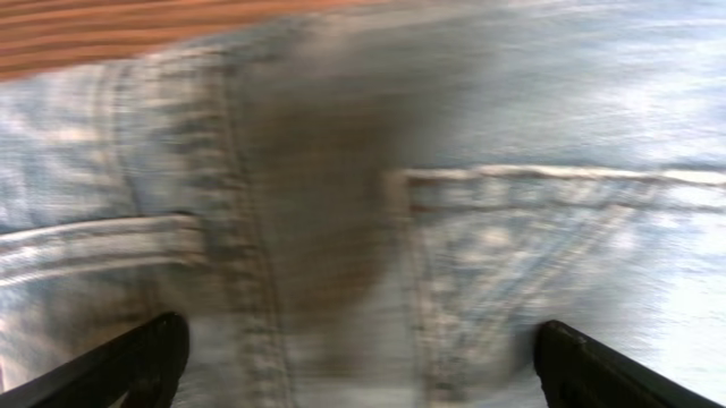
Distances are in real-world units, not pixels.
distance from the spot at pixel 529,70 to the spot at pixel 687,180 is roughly 5.1cm
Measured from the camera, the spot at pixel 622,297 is 10.0cm away.
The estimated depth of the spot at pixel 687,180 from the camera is 9.5cm.
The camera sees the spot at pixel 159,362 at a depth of 8.4cm.
